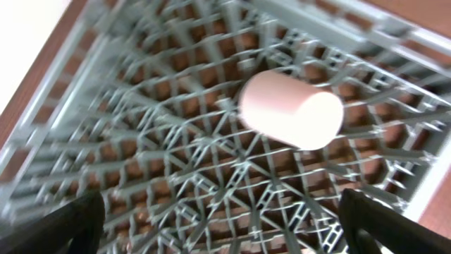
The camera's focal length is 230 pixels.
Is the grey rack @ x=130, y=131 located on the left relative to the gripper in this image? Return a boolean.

true

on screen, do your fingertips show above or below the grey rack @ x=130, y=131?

below

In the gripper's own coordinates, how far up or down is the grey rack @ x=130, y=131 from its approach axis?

9 centimeters down

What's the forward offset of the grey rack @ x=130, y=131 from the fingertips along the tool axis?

25 centimeters

